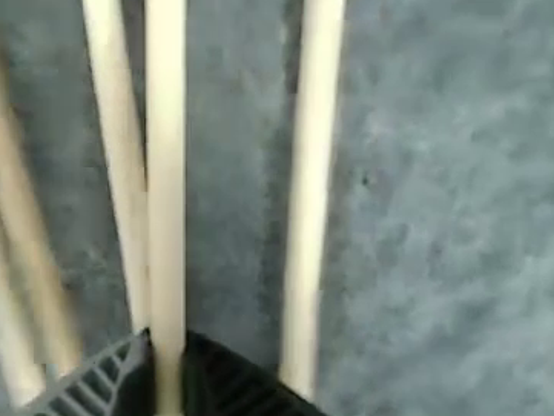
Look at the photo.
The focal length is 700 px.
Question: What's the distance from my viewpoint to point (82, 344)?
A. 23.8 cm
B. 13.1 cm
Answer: B.

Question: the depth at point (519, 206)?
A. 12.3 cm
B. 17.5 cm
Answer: A.

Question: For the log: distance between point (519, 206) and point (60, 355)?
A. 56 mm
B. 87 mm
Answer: B.

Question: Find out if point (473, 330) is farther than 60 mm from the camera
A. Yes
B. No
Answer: A.

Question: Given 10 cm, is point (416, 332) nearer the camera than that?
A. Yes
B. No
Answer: B.

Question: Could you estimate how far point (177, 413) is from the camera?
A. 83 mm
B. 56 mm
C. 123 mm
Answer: C.

